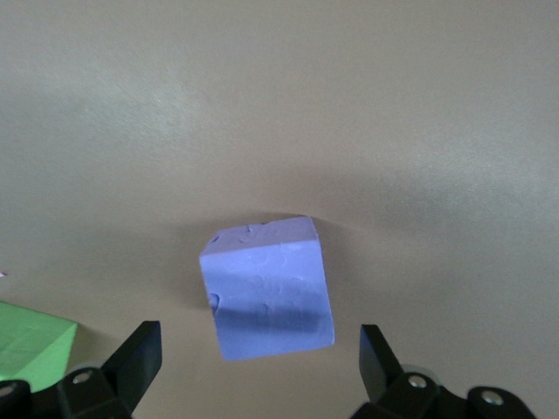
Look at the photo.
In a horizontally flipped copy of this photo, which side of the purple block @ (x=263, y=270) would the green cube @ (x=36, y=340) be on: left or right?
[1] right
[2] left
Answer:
[1] right
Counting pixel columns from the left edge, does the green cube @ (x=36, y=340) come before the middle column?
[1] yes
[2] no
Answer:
[1] yes
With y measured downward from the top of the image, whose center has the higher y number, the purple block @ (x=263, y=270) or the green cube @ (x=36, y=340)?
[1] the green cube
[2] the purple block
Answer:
[1] the green cube
